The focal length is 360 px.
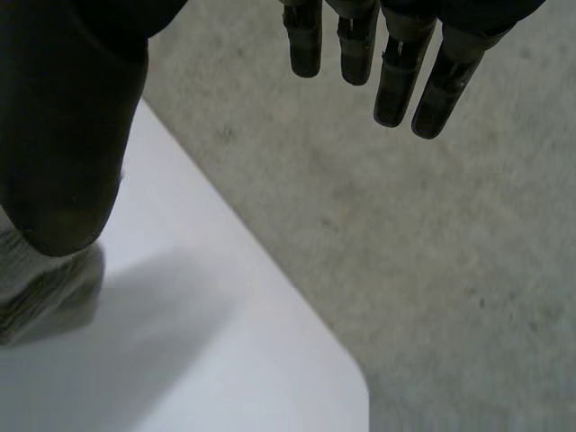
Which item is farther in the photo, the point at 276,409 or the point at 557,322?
the point at 557,322

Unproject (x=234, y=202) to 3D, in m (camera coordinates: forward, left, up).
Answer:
(0.568, 0.080, 0.018)

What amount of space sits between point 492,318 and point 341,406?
0.253 m

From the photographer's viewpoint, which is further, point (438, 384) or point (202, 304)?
point (438, 384)

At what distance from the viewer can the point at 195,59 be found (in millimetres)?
545

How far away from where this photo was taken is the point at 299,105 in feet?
1.709

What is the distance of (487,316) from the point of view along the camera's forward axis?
509 millimetres

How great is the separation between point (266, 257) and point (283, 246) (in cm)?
3.3

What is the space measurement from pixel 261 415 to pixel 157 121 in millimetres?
442

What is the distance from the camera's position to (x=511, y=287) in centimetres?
49.5

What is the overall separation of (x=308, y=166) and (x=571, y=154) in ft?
1.128

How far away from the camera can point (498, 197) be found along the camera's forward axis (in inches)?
18.90

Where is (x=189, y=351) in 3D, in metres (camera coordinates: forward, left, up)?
(0.332, 0.090, -0.130)

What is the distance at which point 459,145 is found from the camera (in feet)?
1.575

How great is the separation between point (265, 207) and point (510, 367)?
0.433 meters

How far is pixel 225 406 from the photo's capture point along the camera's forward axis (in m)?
0.323

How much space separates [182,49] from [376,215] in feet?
1.283

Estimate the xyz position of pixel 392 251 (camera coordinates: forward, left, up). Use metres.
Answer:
(0.525, -0.160, -0.057)

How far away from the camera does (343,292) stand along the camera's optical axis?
0.553 meters

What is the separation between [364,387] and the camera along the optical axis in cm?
53.2

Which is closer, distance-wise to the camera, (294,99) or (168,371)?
(168,371)
